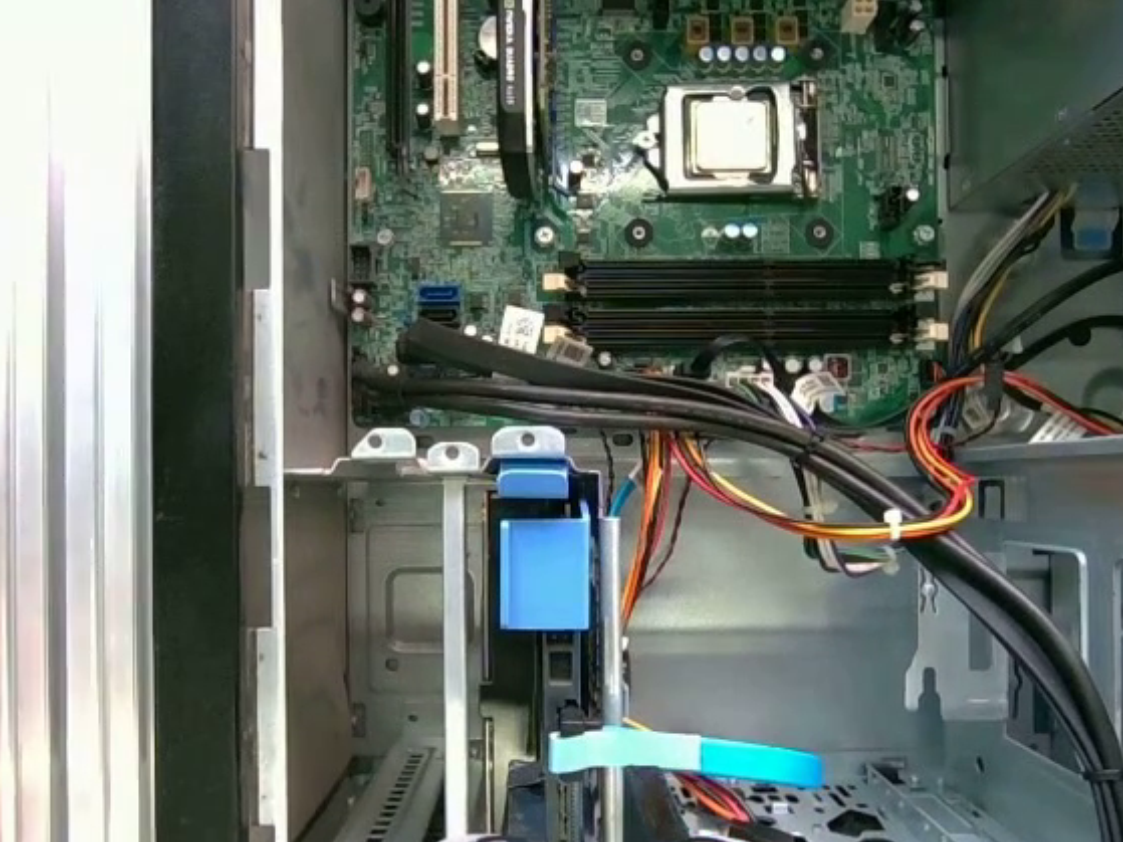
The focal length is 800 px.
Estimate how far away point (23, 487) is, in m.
0.346
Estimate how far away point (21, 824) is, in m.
0.346
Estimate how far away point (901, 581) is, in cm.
34.4
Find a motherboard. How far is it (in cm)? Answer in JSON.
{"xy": [635, 181], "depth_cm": 32.8}
